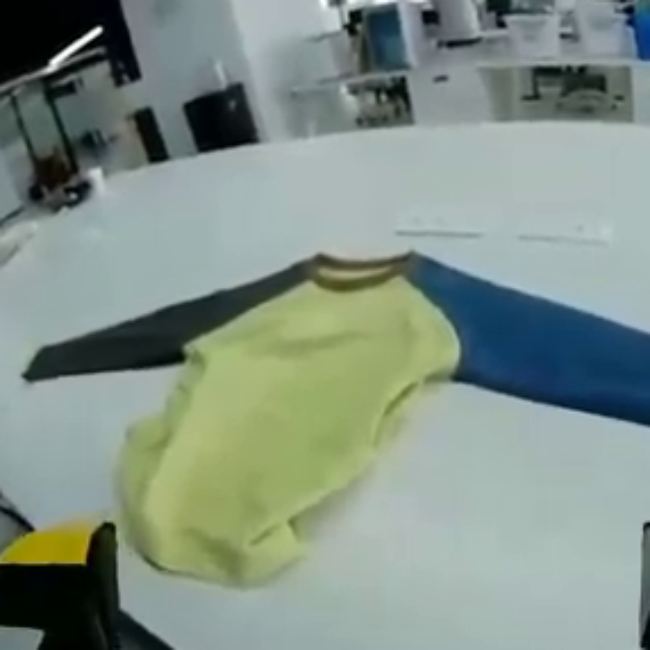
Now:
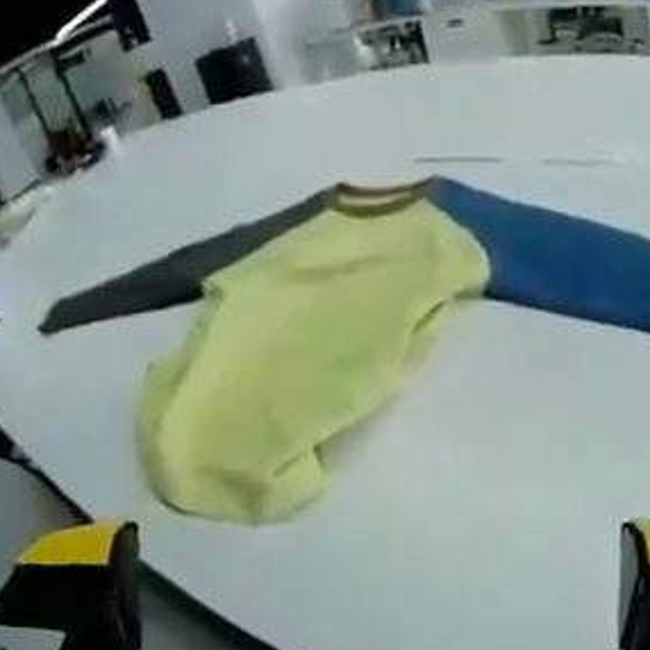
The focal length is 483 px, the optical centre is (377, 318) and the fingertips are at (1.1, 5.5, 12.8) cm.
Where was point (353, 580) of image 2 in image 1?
[325, 642]
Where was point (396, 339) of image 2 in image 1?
[369, 419]
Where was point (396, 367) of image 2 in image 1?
[368, 445]
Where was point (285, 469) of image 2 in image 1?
[261, 539]
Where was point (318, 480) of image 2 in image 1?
[294, 548]
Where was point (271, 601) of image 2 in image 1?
out of view
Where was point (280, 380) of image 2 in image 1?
[259, 452]
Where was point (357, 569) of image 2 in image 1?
[329, 632]
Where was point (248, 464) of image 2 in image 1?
[227, 533]
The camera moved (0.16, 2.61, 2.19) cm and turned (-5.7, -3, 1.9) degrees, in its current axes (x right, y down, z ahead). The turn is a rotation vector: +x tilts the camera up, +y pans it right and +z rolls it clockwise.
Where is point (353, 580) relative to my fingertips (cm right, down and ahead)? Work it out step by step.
In image 1: (325, 642)
Lens distortion: too large to triangulate
Depth by eye ≈ 24.0 cm
Right of the camera ≈ -1.3 cm
Down from the camera ≈ 14.6 cm
Offset = (right, down, depth) - fingertips = (-1.3, 14.6, 24.0) - (1.1, 5.5, 12.8) = (-2.4, 9.1, 11.2) cm
If I closed now, would that point be between the fingertips? no
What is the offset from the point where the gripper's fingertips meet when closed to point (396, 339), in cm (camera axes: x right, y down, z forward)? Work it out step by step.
In image 1: (369, 419)
Lens distortion: small
With the camera's turn undone = (369, 419) rotated by (5.7, 3, -1.9) degrees = (397, 370)
Parallax in y = 370 - 339 = 31 px
Pixels from centre = 370 - 318 = 52 px
Depth = (focal length · move down - pixels from centre · move ahead) / parallax = (483 · 2.61 - 52 · 2.19) / 31 = (1260.63 - 113.88) / 31 = 1146.75 / 31 = 37.0 cm
Right of the camera = (x - centre x) · depth / focal length = (396 - 377) · 37.0 / 483 = 1.5 cm
Down from the camera = (y - centre y) · depth / focal length = (339 - 318) · 37.0 / 483 = 1.6 cm
Offset = (right, down, depth) - fingertips = (1.5, 1.6, 37.0) - (1.1, 5.5, 12.8) = (0.4, -3.9, 24.2) cm
If I closed now, would that point be between the fingertips? no
